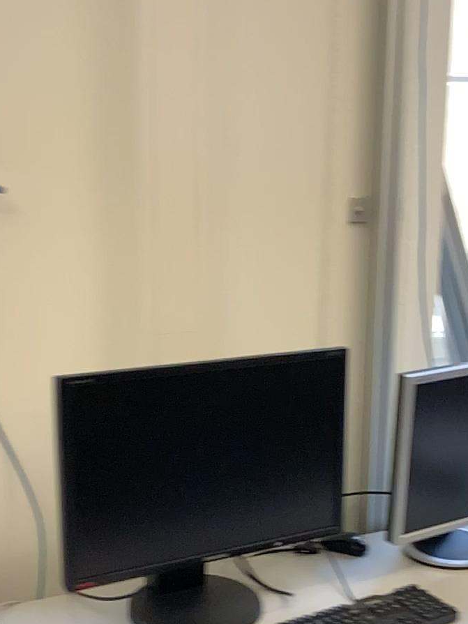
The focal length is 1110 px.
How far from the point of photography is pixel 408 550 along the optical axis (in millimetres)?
2244

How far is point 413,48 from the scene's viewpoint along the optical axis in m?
2.35

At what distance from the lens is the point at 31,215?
82.3 inches

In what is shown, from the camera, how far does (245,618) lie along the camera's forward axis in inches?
76.1

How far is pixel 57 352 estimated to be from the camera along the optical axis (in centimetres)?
216

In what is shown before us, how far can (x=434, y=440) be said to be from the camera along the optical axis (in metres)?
2.20

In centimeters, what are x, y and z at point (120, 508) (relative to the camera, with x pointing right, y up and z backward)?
(-19, -33, -186)

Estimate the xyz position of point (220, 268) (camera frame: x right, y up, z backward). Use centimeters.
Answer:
(-3, 9, -226)

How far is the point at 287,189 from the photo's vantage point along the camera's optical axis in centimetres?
232

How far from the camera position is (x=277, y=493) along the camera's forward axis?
2015 mm

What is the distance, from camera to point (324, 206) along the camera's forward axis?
2.36 meters
